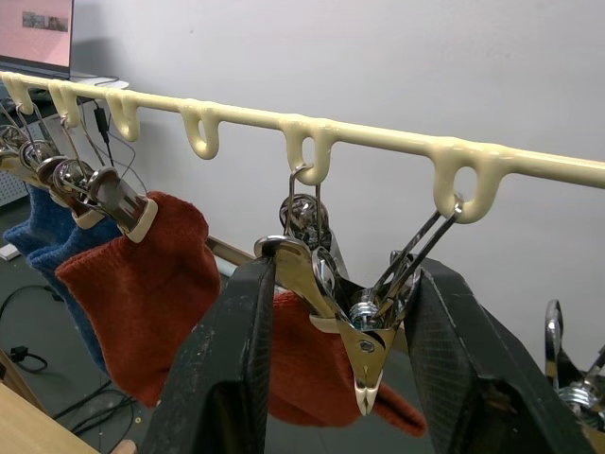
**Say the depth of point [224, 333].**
6.7 cm

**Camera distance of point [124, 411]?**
89.8 cm

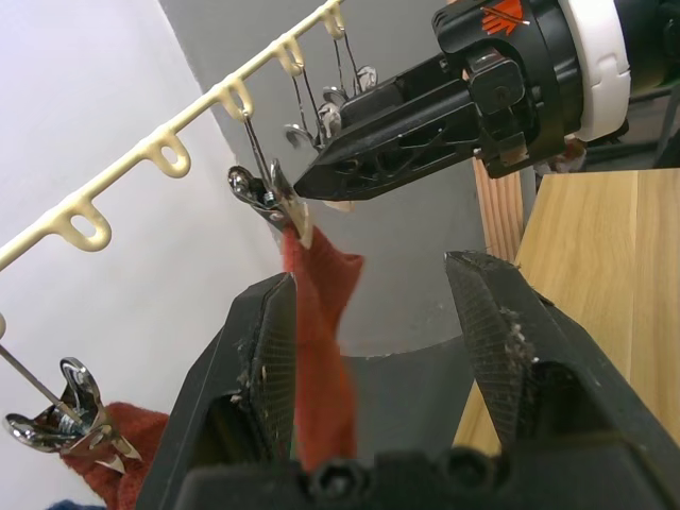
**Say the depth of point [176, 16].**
78.9 cm

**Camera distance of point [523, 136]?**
14.2 cm

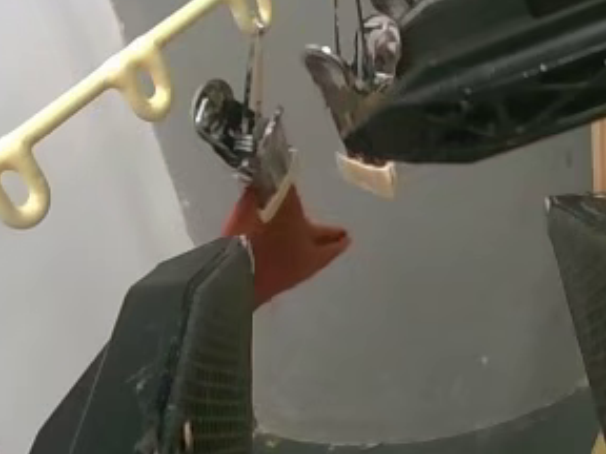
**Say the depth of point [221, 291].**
8.9 cm

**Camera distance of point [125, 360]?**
7.6 cm

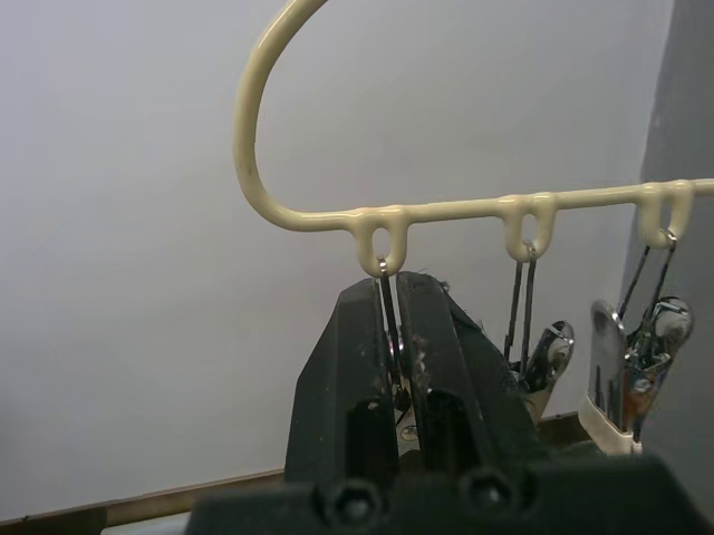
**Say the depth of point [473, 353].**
7.3 cm

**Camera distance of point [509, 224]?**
14.5 cm

